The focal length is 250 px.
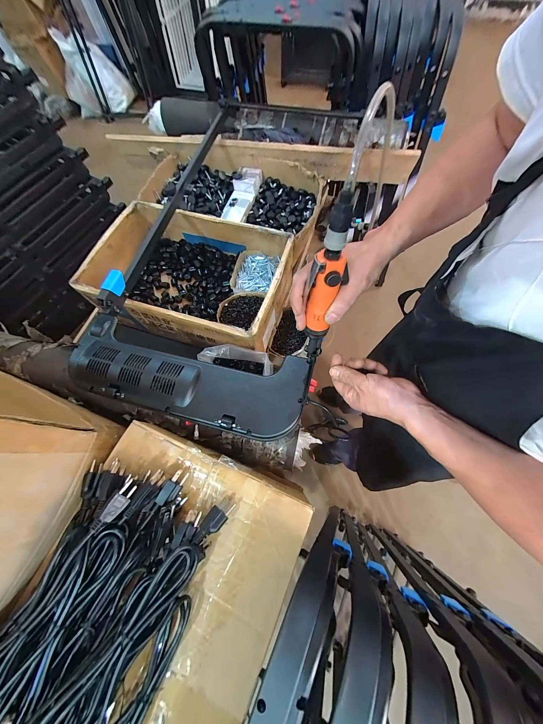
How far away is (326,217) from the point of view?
954mm

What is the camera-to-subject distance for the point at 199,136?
1.00 meters

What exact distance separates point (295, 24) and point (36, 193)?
1.18 meters

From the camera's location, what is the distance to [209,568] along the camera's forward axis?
1.189 feet

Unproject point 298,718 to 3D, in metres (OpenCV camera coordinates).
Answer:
(0.024, 0.318, 0.223)

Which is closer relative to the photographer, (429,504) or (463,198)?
(463,198)

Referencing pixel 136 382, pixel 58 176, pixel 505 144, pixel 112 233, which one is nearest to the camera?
pixel 505 144

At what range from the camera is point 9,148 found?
96.8cm

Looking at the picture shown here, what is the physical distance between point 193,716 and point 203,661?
5.0 cm

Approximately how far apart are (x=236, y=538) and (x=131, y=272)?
25.26 inches

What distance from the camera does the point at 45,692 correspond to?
0.30 metres

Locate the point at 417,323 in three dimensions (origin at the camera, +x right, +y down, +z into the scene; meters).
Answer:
(0.210, -0.055, 0.359)

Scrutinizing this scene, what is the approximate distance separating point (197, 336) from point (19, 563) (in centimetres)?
49.5

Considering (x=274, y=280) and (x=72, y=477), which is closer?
(x=72, y=477)

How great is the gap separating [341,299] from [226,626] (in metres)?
0.47

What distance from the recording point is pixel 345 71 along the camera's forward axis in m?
0.79

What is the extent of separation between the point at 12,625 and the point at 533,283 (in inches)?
26.11

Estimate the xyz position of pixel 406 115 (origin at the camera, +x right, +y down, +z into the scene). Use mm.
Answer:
(460, -844, 854)

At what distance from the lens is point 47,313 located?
1466mm

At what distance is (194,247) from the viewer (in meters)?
0.85

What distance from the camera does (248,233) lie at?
741mm

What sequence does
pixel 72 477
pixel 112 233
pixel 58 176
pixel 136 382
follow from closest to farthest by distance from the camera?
pixel 72 477 < pixel 136 382 < pixel 112 233 < pixel 58 176

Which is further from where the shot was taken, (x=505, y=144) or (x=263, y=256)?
(x=263, y=256)
